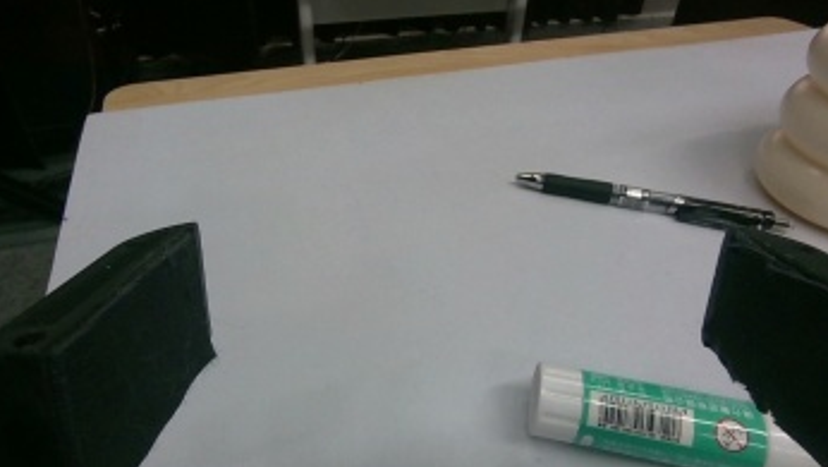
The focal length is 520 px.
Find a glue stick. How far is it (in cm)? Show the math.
Position in the image: (664, 425)
Edges: (677, 466), (693, 391)
Size in pixels = √((693 - 677)² + (466 - 391)²) = 77 px
Physical size ≈ 2.5 cm
Distance = focal length · physical size / size in pixels = 520 · 2.5 / 77 = 16.9 cm
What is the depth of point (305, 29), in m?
1.640
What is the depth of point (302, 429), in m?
0.185
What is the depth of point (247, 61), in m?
1.690
